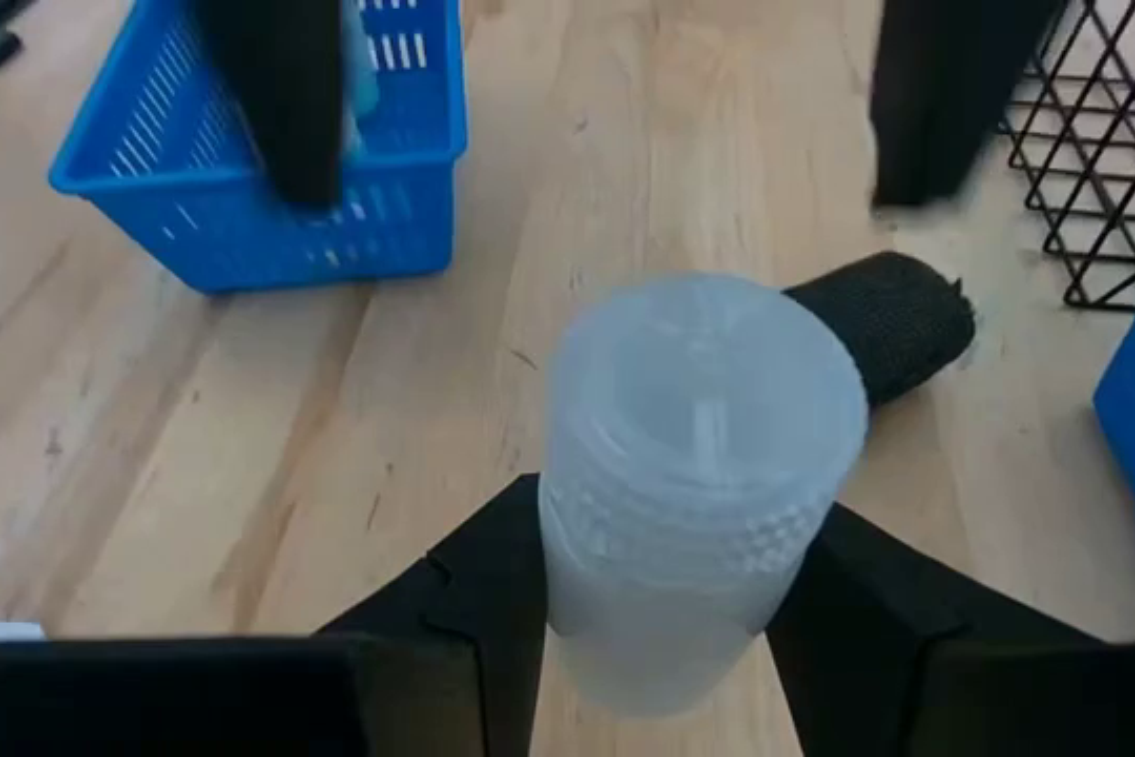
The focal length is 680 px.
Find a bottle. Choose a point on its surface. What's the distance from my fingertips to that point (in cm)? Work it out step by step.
Where the fingertips would meet: at (647, 495), depth ~ 10.9 cm
Bottle: at (707, 411), depth ~ 6.6 cm
Ahead = object depth - fingertip depth = 6.6 - 10.9 = -4.3 cm
Right of the fingertips ~ 0.2 cm
Down from the fingertips ~ -1.6 cm
Distance = sqrt(ahead**2 + right**2 + down**2) = sqrt((-4.3)**2 + 0.2**2 + (-1.6)**2) = 4.6 cm
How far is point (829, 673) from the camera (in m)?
0.075
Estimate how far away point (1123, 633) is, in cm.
17.3
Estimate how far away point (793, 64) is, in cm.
32.9
